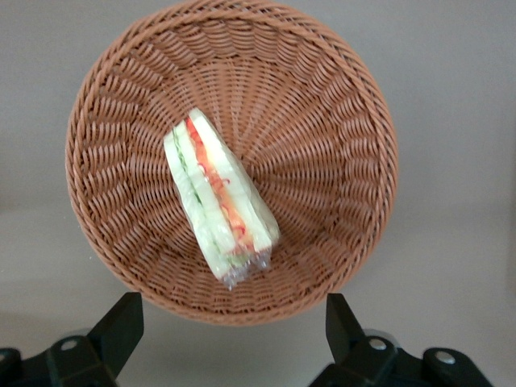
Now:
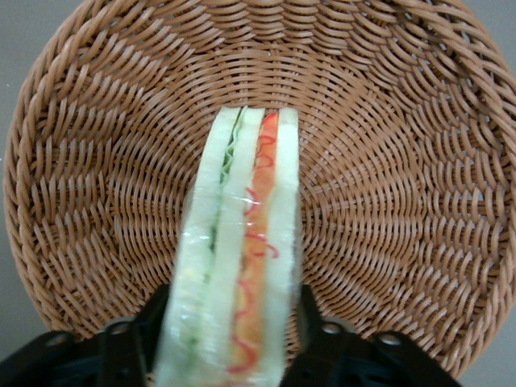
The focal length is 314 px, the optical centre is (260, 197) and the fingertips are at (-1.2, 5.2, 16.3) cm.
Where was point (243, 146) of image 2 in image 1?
[184, 147]
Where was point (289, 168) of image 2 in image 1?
[212, 140]
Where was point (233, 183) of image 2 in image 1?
[190, 167]
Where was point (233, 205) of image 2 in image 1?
[197, 177]
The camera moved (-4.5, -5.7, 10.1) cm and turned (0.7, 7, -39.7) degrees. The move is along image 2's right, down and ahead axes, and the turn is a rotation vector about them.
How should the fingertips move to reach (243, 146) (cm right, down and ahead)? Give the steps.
Match in image 1: (184, 147)
Lens distortion: small
Corrected for the turn = (184, 147) rotated by (-0.7, -7, 39.7) degrees = (196, 98)
Shift in y = 98 - 146 = -48 px
Pixels from centre = 98 - 197 = -99 px
Depth = (focal length * move down - pixels from centre * move ahead) / shift = (314 * (-5.7) - (-99) * 10.1) / (-48) = (-1789.8 - (-999.9)) / (-48) = -789.9 / (-48) = 16.5 cm
Right of the camera = (x - centre x) * depth / focal length = (243 - 260) * 16.5 / 314 = -0.9 cm
Down from the camera = (y - centre y) * depth / focal length = (146 - 197) * 16.5 / 314 = -2.7 cm
Offset = (right, down, depth) - fingertips = (-0.9, -2.7, 16.5) - (-1.2, 5.2, 16.3) = (0.3, -7.9, 0.2) cm
Would closing now pinch that exact spot? no
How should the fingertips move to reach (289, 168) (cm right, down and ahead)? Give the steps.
Match in image 1: (212, 140)
Lens distortion: small
Corrected for the turn = (212, 140) rotated by (-0.7, -7, 39.7) degrees = (223, 112)
Shift in x = 223 - 289 = -66 px
Pixels from centre = 223 - 260 = -37 px
Depth = (focal length * move right - pixels from centre * move ahead) / shift = (314 * (-4.5) - (-37) * 10.1) / (-66) = (-1413 - (-373.7)) / (-66) = -1039.3 / (-66) = 15.7 cm
Right of the camera = (x - centre x) * depth / focal length = (289 - 260) * 15.7 / 314 = 1.4 cm
Down from the camera = (y - centre y) * depth / focal length = (168 - 197) * 15.7 / 314 = -1.4 cm
Offset = (right, down, depth) - fingertips = (1.4, -1.4, 15.7) - (-1.2, 5.2, 16.3) = (2.6, -6.6, -0.6) cm
Would closing now pinch that exact spot? no
